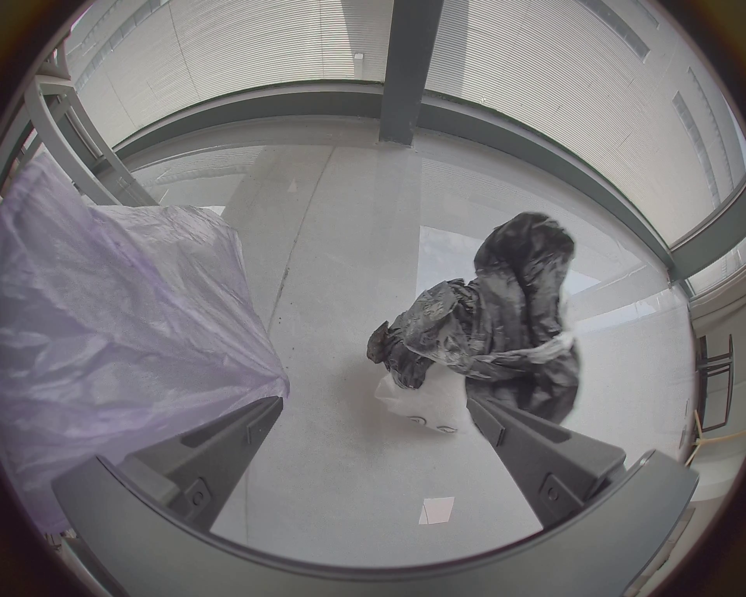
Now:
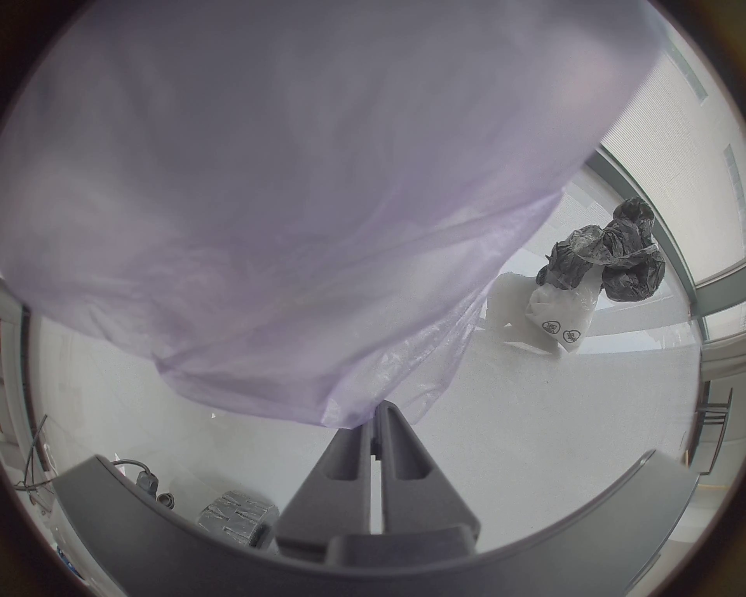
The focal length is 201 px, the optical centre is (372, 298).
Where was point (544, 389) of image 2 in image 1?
[430, 479]
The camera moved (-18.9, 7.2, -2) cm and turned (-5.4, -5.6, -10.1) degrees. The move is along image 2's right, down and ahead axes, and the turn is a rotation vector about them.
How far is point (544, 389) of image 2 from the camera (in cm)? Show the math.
In image 1: (430, 479)
Lens distortion: too large to triangulate
Depth by eye ≈ 20.8 cm
